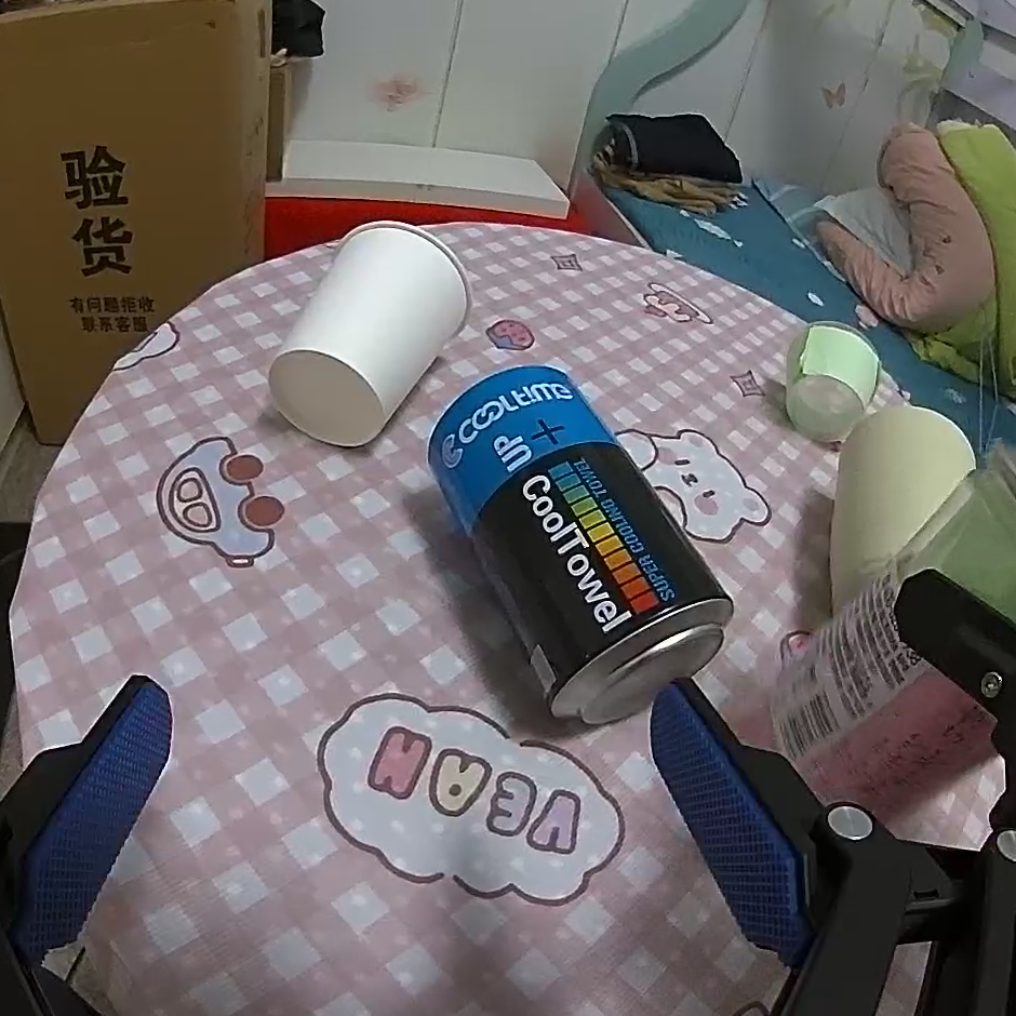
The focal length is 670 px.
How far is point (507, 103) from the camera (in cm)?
142.0
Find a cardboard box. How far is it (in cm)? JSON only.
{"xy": [112, 115], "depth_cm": 74.1}
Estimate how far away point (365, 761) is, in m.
0.190
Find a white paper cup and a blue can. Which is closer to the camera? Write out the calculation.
White paper cup: at (388, 301), depth ≈ 26.4 cm
Blue can: at (611, 598), depth ≈ 17.1 cm
Compare the depths: 17.1 < 26.4
Closer to the camera: blue can
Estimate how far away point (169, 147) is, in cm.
79.9
